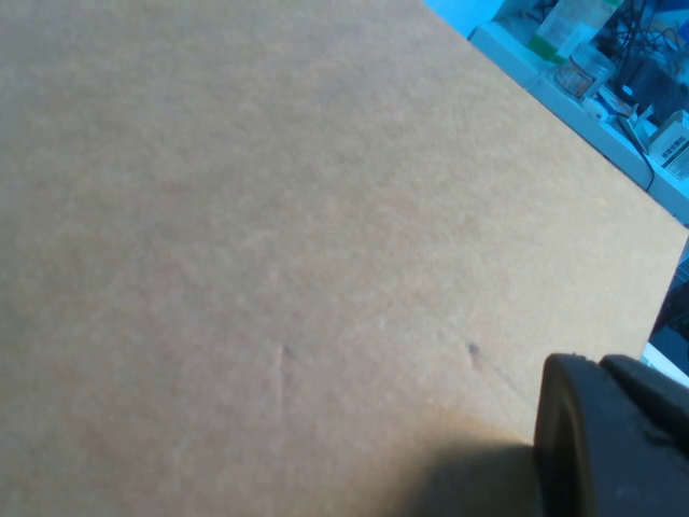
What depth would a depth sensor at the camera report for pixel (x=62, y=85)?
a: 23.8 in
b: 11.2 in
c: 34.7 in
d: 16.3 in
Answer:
b: 11.2 in
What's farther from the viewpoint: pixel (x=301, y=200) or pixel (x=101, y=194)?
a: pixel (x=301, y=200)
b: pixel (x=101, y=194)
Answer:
a: pixel (x=301, y=200)
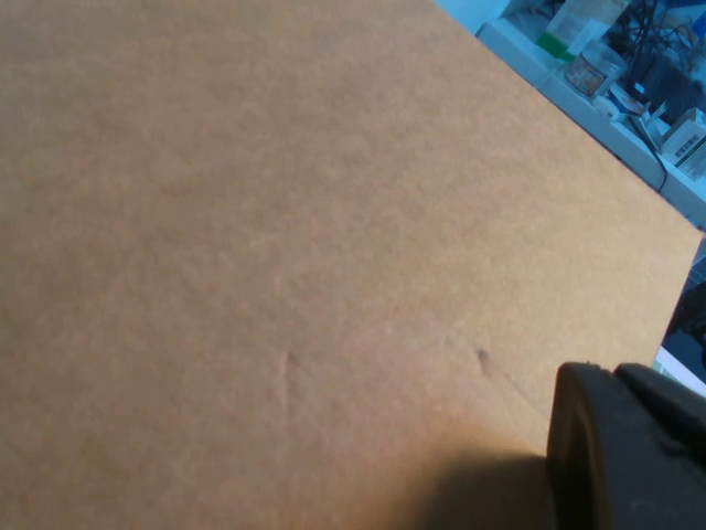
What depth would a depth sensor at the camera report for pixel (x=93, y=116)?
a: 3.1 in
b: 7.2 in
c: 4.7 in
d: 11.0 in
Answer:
d: 11.0 in
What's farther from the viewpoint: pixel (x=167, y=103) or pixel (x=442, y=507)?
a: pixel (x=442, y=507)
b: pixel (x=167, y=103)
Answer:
b: pixel (x=167, y=103)
